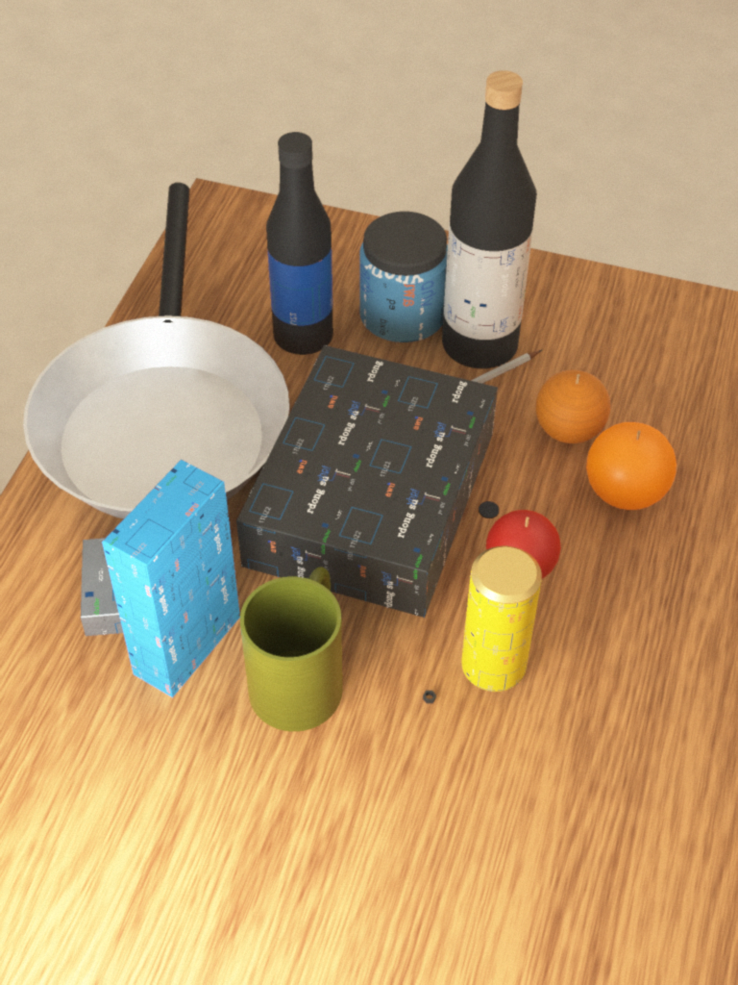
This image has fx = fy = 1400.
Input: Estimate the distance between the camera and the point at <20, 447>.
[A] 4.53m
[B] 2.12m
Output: B
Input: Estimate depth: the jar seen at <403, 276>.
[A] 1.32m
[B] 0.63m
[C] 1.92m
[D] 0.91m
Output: A
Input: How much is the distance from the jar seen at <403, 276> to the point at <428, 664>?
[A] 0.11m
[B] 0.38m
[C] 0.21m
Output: B
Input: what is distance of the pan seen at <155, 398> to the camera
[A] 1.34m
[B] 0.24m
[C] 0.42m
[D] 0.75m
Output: A
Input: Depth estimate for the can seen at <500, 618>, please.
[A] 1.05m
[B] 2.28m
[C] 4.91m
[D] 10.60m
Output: A
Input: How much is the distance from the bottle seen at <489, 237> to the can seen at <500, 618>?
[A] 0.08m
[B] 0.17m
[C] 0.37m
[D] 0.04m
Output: C
